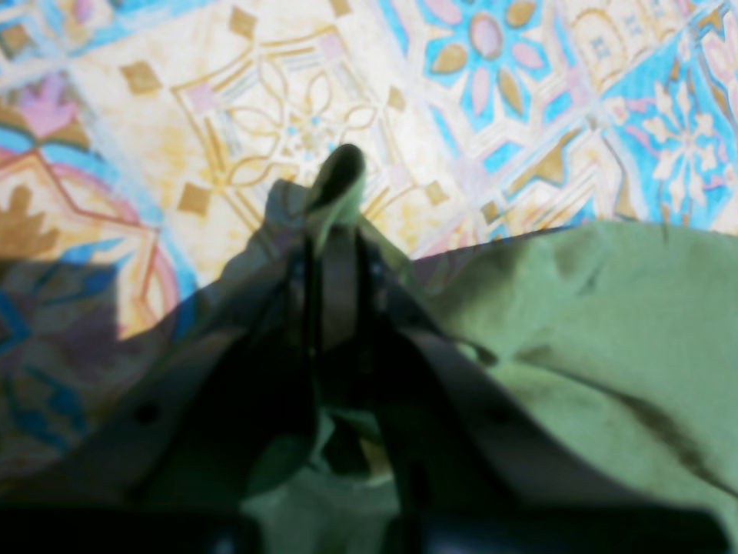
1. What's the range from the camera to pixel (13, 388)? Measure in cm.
It's roughly 8.4 centimeters from the lens.
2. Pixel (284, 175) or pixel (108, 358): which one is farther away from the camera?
Pixel (284, 175), by depth.
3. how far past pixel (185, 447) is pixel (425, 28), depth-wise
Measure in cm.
Pixel (425, 28) sits 8.7 centimeters further back.
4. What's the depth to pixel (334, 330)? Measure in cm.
About 9.2 centimeters from the camera.
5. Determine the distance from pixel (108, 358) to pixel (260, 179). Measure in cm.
Looks like 6.0 centimeters.
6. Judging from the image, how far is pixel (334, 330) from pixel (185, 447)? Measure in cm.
I get 4.1 centimeters.
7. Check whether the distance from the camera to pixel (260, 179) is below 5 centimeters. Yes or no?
No.
